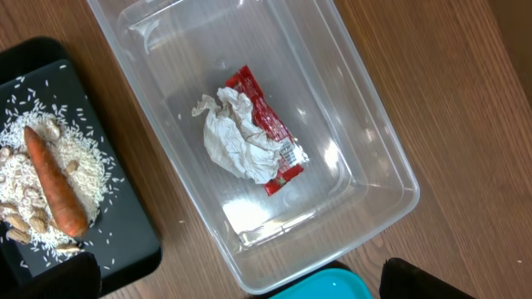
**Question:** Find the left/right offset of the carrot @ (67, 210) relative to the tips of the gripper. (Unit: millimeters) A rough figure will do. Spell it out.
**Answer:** left one hundred eighty-six millimetres

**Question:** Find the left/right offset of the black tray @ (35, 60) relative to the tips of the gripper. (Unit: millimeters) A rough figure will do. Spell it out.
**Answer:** left two hundred twenty-six millimetres

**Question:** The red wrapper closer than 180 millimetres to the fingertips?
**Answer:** no

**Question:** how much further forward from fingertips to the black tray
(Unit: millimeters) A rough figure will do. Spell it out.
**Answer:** two hundred sixty-seven millimetres

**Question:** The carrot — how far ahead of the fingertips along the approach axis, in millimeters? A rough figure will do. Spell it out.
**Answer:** one hundred ninety millimetres

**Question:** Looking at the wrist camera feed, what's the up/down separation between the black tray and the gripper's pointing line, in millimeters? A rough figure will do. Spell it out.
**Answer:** up thirty-four millimetres

